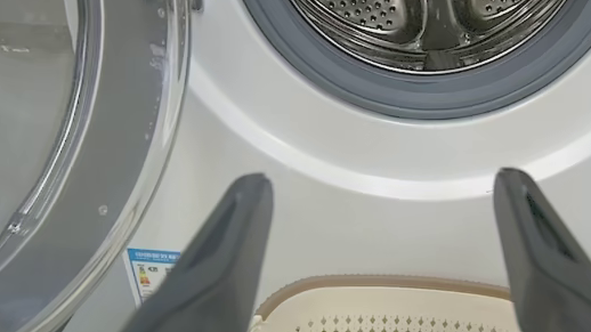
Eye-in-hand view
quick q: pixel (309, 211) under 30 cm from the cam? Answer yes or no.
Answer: no
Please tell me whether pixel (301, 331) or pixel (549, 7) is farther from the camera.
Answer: pixel (301, 331)
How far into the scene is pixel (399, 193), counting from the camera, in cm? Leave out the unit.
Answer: 54.0
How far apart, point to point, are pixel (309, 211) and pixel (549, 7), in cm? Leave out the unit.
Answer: 29.1
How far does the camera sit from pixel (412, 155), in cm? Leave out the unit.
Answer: 52.9
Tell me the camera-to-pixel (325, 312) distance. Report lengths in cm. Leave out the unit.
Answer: 59.1
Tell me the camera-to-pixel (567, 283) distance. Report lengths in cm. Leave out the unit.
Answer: 7.9
